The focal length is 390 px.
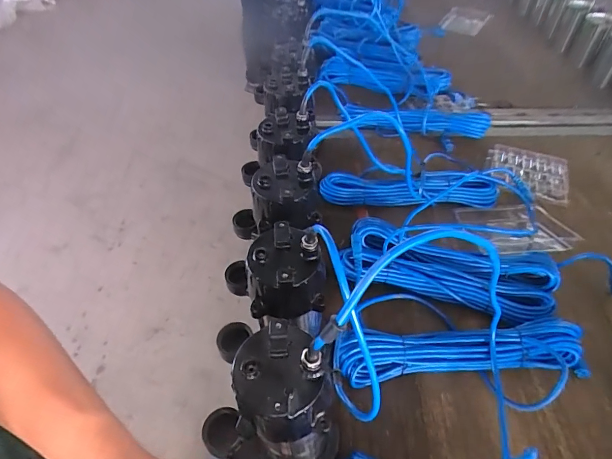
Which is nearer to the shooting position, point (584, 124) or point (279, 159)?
point (279, 159)

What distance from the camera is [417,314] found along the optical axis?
644 mm

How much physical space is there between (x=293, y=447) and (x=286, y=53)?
27.61 inches

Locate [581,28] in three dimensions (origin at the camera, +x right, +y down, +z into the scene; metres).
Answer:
(0.941, -0.686, 1.325)

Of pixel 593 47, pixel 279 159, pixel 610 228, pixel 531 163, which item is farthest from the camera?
pixel 593 47

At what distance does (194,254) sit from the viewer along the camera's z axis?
5.718 ft

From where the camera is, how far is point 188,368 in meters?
1.47

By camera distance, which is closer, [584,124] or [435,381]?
[435,381]

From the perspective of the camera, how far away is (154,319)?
5.139 ft

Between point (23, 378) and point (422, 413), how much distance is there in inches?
18.56

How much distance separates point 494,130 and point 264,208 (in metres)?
0.80

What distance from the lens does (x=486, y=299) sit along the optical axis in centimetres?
62.7

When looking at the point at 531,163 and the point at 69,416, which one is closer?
the point at 69,416

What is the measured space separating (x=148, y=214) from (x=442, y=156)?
1.52 m

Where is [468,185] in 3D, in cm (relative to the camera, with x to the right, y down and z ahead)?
(33.1, -9.1, 79.2)

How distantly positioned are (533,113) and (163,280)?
1.51 metres

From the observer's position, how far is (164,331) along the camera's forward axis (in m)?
1.50

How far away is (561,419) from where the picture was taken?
0.55 m

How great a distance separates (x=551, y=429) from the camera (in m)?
0.54

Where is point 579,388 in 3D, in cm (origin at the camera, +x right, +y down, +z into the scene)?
(40.8, 23.7, 58.0)

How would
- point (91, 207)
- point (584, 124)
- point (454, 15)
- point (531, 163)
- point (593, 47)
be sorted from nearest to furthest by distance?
1. point (531, 163)
2. point (584, 124)
3. point (593, 47)
4. point (454, 15)
5. point (91, 207)

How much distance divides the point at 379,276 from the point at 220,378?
1.02 meters

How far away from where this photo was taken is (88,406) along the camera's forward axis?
0.31 meters
